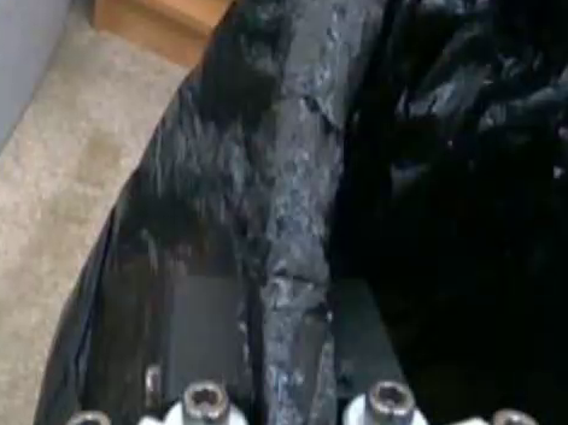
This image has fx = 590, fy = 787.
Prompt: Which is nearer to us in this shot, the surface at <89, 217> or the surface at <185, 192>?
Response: the surface at <185, 192>

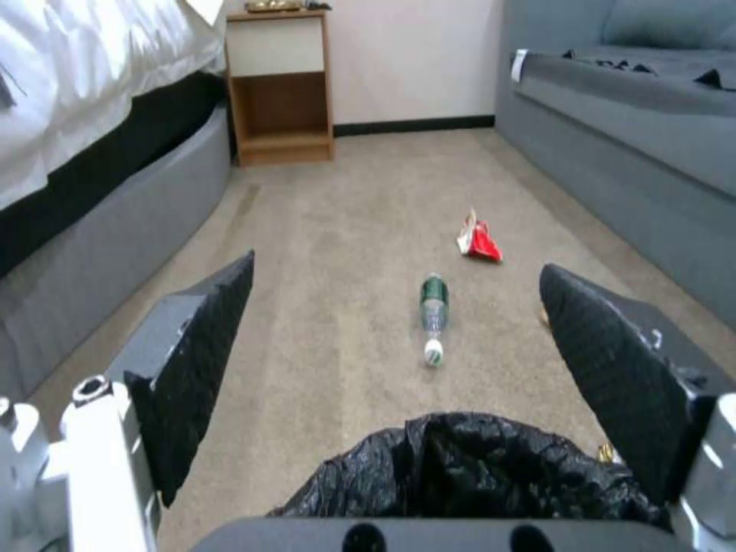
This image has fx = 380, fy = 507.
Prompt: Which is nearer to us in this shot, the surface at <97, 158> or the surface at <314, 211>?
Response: the surface at <97, 158>

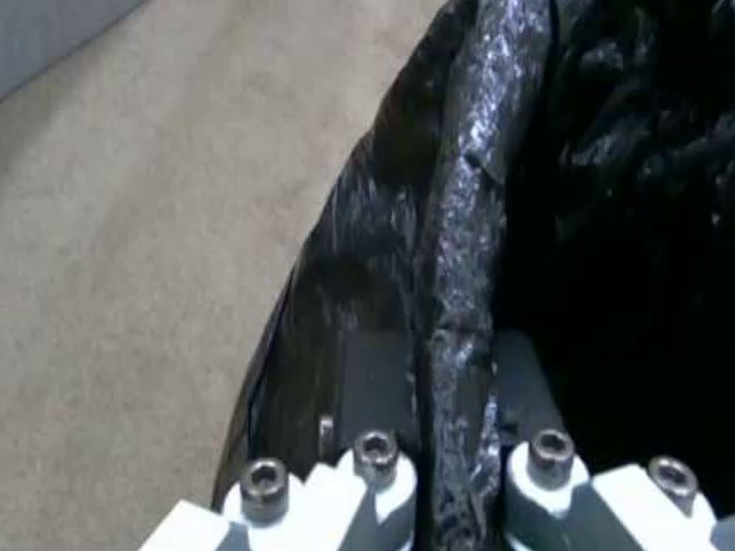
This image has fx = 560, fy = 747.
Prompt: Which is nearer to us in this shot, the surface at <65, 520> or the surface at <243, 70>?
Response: the surface at <65, 520>

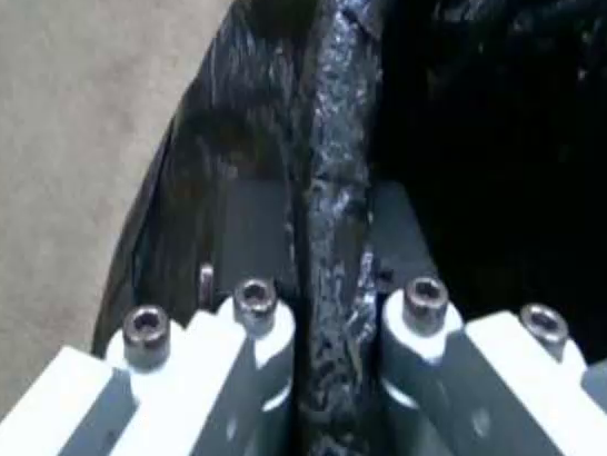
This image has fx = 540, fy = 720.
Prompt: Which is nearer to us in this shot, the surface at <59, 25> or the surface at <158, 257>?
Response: the surface at <158, 257>

